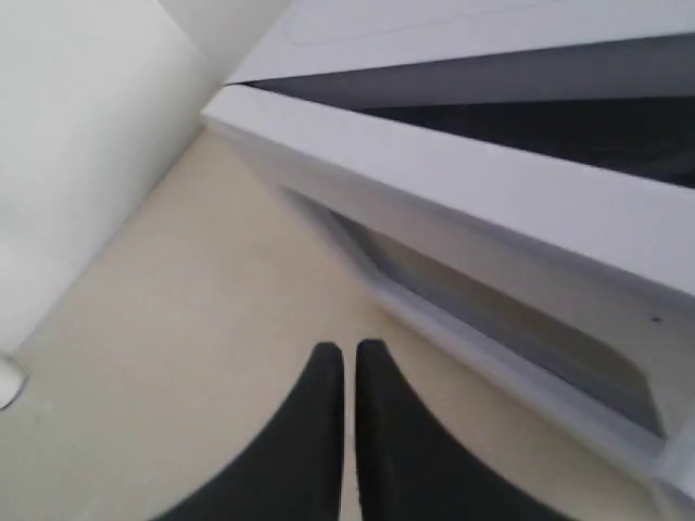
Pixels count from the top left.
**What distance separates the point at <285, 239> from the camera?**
66.9 cm.

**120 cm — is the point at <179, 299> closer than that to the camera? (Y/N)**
Y.

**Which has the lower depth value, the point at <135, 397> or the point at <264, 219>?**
The point at <135, 397>.

